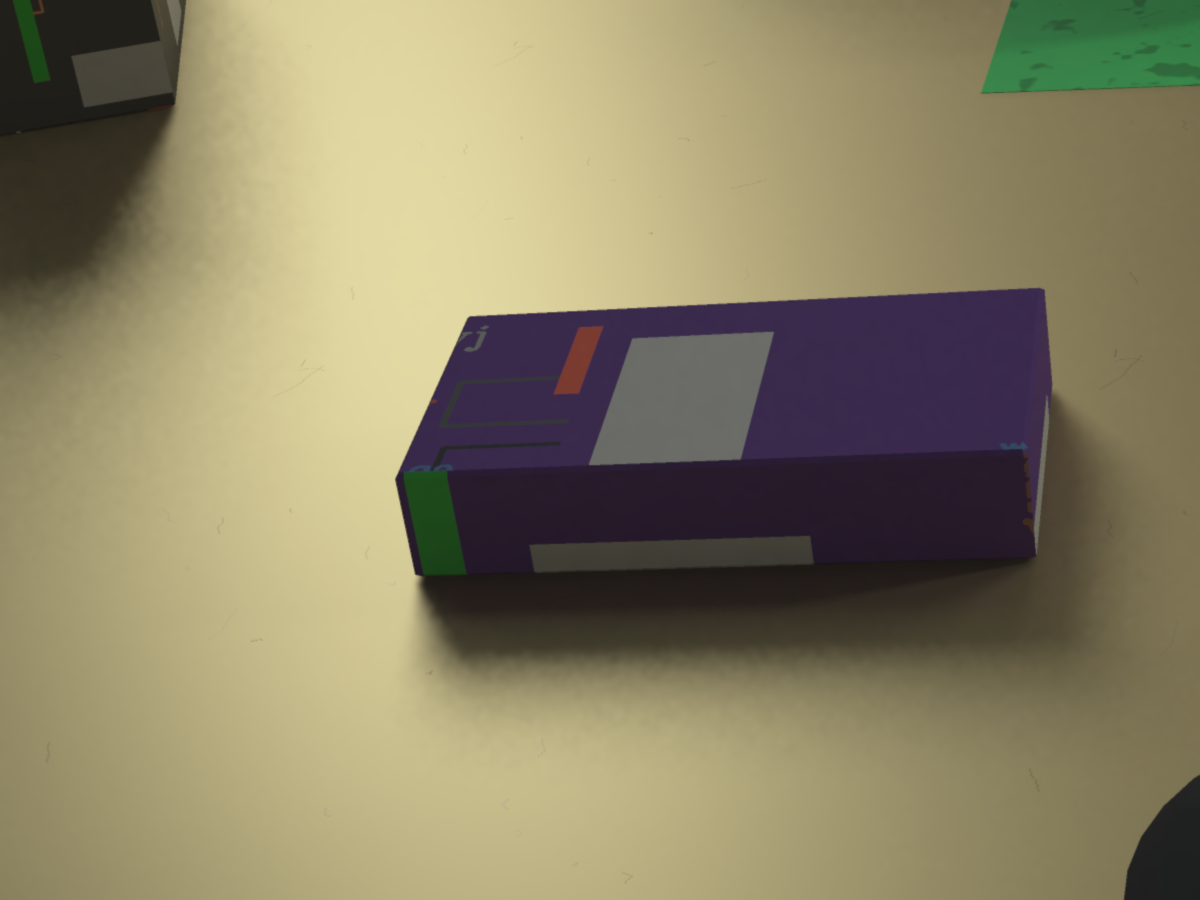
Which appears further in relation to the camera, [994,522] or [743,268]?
[743,268]

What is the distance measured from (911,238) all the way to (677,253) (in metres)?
0.05

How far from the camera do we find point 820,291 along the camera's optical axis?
1.865 feet

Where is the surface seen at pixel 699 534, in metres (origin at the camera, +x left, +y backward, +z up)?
(-0.016, -0.484, -0.014)

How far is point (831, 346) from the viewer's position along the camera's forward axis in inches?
19.88

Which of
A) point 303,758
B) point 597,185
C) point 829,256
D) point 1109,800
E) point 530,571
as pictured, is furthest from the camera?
point 597,185

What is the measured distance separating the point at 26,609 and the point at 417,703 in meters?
0.08

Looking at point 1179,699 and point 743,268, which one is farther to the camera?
point 743,268

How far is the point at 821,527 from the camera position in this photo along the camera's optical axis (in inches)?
18.87

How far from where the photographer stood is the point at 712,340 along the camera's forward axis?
1.684ft

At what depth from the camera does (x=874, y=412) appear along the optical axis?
19.02 inches

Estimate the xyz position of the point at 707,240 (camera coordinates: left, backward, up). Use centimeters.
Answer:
(-2.2, -59.5, 4.2)

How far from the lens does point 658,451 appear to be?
0.48 m

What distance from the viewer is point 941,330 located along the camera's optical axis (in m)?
0.50

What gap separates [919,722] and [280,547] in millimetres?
128

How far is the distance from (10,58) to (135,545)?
0.21 meters

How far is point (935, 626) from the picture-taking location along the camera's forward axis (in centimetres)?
46.3
